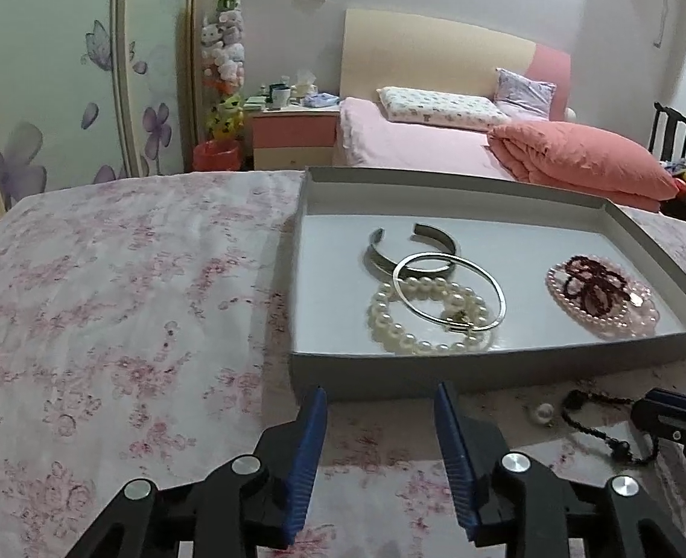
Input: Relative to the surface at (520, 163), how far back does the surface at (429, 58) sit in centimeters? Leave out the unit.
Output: 58.4
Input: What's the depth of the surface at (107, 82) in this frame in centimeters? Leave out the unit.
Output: 102.8
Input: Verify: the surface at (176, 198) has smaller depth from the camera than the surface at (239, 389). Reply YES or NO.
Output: NO
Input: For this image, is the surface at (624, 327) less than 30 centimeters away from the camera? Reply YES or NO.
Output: YES
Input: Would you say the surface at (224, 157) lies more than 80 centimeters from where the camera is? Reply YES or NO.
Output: YES
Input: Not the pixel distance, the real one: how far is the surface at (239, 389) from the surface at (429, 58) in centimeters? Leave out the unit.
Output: 219.2
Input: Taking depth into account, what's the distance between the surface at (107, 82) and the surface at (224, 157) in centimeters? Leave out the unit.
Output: 81.3
